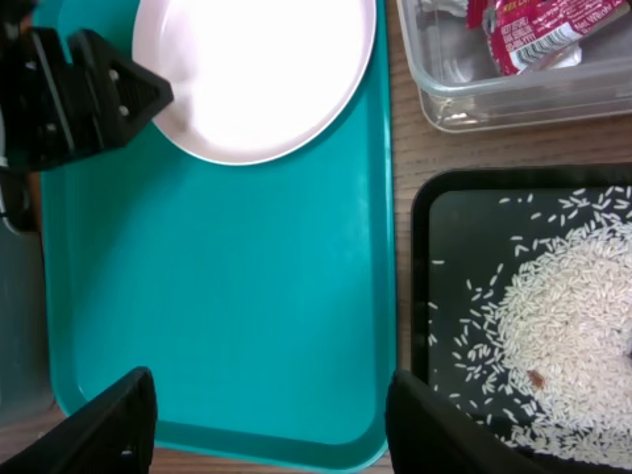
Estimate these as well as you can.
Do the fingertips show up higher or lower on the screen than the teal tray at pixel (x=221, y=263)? lower
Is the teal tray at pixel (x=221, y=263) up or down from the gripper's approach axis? down
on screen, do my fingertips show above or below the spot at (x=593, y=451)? above
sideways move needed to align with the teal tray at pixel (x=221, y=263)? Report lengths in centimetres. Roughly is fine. 4 to the left
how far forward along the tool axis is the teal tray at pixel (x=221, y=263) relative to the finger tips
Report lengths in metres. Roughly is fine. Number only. 0.23
